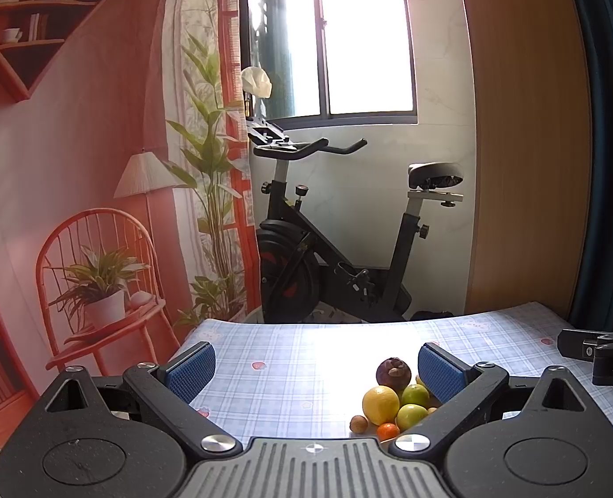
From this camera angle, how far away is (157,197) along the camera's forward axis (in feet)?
3.154

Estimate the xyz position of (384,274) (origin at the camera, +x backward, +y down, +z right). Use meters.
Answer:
(-1.283, 0.100, 0.309)

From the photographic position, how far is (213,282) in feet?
3.983

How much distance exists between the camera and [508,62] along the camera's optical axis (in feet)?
1.969

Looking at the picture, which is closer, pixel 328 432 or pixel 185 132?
pixel 328 432

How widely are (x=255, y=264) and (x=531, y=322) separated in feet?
3.557

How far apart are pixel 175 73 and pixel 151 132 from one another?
23.4 cm

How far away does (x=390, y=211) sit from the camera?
1524 millimetres

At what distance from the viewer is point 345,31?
1.476 metres

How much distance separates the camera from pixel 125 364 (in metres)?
0.877

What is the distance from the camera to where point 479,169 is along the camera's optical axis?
72.4 cm

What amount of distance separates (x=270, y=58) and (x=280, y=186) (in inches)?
36.16

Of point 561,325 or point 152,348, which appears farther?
point 152,348

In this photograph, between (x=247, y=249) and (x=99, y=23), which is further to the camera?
(x=247, y=249)

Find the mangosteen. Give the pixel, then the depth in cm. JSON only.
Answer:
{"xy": [393, 371], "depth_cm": 48.4}

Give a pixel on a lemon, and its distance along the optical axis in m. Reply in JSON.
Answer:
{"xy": [380, 404], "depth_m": 0.423}

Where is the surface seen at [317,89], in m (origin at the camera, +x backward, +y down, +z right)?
(-1.646, -0.866, 0.054)

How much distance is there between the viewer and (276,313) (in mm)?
1561

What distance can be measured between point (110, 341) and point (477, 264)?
3.492 ft
